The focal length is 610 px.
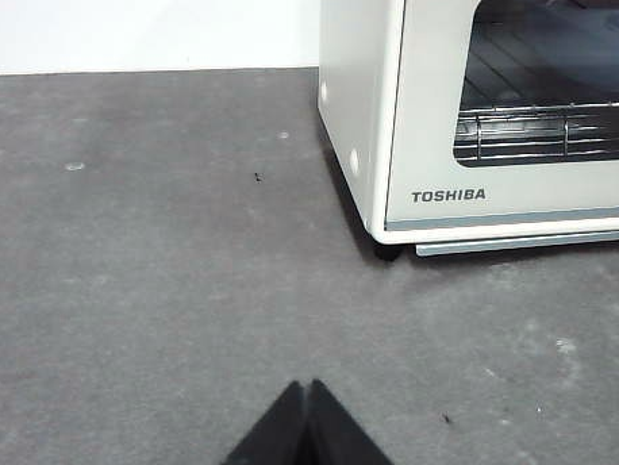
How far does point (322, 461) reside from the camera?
3.49 inches

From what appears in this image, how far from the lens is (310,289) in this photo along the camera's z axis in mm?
357

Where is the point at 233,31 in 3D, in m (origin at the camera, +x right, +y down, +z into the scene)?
(-0.086, -0.227, 0.701)

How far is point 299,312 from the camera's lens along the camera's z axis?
339mm

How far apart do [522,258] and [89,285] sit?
0.264m

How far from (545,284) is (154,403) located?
23.0 cm

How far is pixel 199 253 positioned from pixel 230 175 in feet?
0.373

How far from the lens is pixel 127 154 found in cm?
51.8

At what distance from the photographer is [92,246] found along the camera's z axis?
394 millimetres

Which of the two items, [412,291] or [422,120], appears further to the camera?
[412,291]

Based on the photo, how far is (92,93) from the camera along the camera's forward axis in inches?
25.46

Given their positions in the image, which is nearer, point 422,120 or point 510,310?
point 422,120

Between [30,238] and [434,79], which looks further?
[30,238]

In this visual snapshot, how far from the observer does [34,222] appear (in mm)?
421

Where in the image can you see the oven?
(527,75)

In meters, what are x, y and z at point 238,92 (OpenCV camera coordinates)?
(-0.075, -0.148, 0.652)

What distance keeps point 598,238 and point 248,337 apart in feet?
0.722

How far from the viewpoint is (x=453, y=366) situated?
30.4cm
